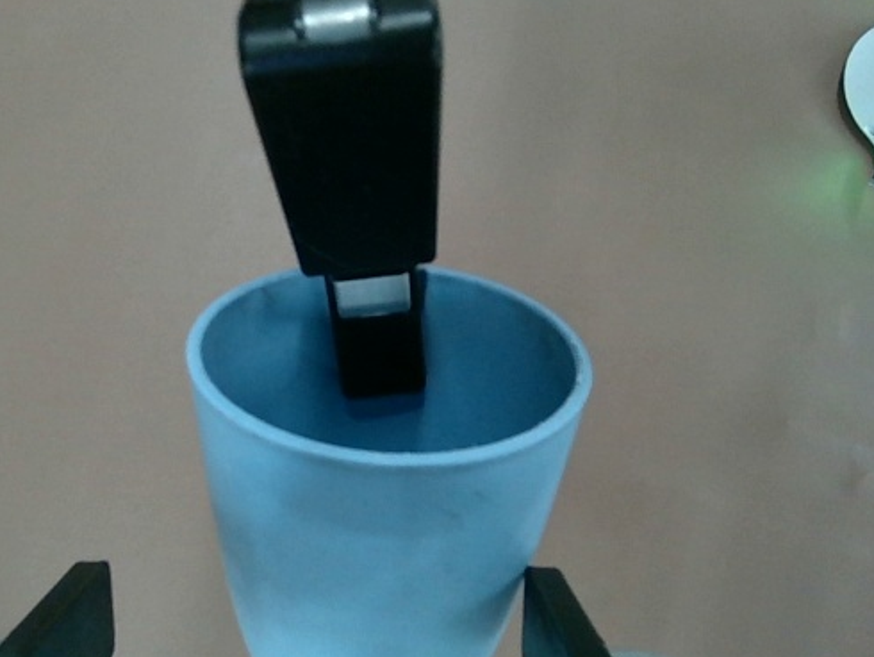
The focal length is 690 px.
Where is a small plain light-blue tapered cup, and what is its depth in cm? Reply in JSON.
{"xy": [382, 520], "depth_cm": 12.6}
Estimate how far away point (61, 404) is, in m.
0.576
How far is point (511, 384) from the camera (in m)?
0.192
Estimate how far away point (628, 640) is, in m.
0.579
